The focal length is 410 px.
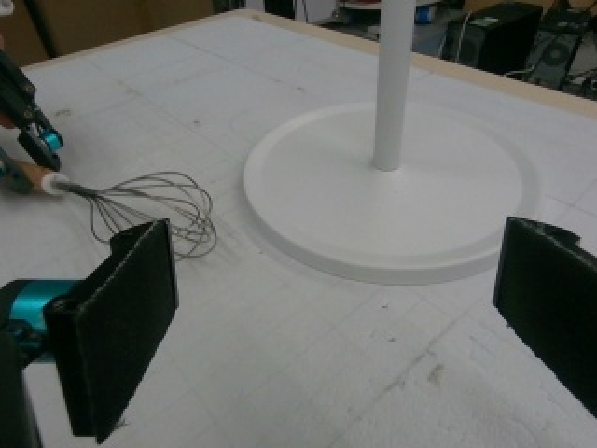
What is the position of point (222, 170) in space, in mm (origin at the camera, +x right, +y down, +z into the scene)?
(-60, -42, 320)

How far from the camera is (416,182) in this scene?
274mm

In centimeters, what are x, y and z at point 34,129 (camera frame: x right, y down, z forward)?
(-20.9, -7.5, 31.6)

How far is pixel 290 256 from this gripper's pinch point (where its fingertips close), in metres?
0.13

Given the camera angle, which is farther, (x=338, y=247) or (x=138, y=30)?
(x=138, y=30)

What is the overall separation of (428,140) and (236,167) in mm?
151

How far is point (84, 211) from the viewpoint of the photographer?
0.29 m

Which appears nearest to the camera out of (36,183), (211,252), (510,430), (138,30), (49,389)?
(510,430)

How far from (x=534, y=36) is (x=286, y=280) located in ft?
6.06

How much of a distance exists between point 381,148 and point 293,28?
45.0 centimetres

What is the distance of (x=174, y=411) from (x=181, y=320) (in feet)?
0.16

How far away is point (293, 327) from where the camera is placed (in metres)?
0.20

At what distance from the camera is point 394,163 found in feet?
0.93

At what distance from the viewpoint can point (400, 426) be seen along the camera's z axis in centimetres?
16.6

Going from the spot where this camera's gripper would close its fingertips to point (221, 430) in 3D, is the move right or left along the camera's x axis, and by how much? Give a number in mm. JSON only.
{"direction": "left", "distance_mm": 40}

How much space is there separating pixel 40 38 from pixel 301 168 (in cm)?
186.3

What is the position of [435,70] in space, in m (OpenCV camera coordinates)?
(0.158, -0.178, 0.469)

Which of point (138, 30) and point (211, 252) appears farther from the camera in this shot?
point (138, 30)

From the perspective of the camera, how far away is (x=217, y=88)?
44.9cm

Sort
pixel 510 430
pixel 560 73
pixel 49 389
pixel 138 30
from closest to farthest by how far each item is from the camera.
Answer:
pixel 510 430 → pixel 49 389 → pixel 560 73 → pixel 138 30

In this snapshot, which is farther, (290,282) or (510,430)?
(290,282)

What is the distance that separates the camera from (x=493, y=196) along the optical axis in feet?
0.83

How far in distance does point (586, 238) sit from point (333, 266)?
15.2 centimetres

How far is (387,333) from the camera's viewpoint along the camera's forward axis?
0.20 m

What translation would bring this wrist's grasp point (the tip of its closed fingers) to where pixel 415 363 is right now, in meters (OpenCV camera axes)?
(0.046, 0.057, 0.074)

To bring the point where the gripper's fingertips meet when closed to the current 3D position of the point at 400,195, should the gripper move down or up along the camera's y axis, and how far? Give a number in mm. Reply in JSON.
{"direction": "up", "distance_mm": 25}

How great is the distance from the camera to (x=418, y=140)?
31.5cm
